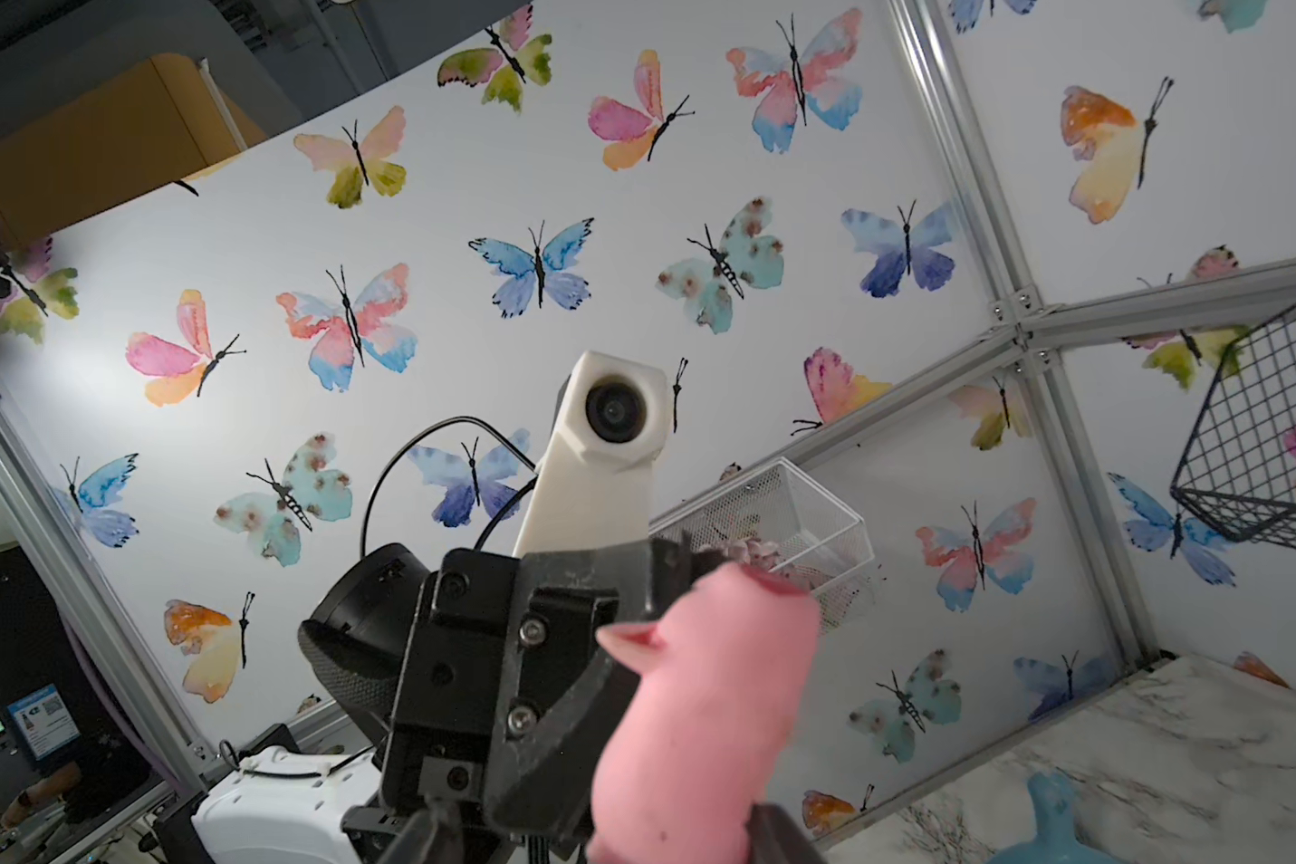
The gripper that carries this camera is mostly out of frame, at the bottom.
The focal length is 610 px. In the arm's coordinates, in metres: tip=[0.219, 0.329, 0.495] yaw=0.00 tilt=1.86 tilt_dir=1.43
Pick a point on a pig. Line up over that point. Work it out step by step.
Pig: at (724, 657)
Going straight down, the gripper lands at: (590, 861)
Offset right in the picture ≈ 0.031 m
Offset up in the picture ≈ -0.007 m, after correcting for the viewing angle (in raw pixels, the point is above the landing spot)
Picture right, in the arm's axes = (cos(yaw), sin(yaw)) = (cos(0.00), sin(0.00)) = (1.000, 0.000)
Picture up, in the arm's axes = (-sin(yaw), cos(yaw)) = (0.000, 1.000)
Move = offset right × picture right + offset up × picture up = 0.031 × (1.000, 0.000) + (-0.007) × (0.000, 1.000) = (0.031, -0.007) m
Goal = tip + move = (0.219, 0.329) + (0.031, -0.007) = (0.250, 0.322) m
Distance to move = √(0.031² + (-0.007)²) = 0.032 m
Lined up before moving (within 0.02 m)? 0.032 ≥ 0.02, so no
